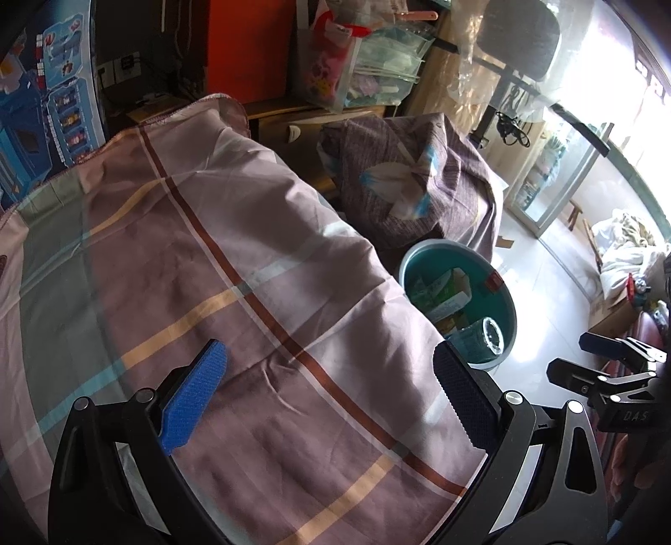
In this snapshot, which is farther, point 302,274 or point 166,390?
point 302,274

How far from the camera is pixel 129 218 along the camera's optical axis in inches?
10.23

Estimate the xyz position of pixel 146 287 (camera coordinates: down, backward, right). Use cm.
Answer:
(1.5, -21.5, -18.5)

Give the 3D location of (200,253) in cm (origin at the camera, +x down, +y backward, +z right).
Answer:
(-2.1, -24.8, -13.4)

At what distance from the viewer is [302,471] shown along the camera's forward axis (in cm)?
15.1

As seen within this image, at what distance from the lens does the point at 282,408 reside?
17.8 centimetres

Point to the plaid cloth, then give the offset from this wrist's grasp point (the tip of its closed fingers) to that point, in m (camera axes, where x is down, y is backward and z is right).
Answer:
(209, 273), offset (-0.034, -0.107, -0.117)

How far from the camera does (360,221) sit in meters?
0.436

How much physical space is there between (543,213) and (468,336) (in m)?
1.643

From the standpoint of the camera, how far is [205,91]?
0.404m

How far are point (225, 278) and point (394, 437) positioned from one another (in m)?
0.211

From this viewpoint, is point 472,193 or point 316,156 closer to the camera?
point 472,193

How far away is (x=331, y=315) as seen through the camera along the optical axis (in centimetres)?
22.5

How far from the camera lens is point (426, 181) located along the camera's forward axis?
381 millimetres

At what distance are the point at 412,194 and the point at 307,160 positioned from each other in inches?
15.13

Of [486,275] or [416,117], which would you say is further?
[416,117]

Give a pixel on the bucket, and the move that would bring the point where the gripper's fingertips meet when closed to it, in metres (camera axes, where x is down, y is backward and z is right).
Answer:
[501,302], offset (0.019, -0.254, 0.311)

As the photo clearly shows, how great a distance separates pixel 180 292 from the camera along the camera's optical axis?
8.65 inches

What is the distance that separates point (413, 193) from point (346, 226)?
0.169 metres
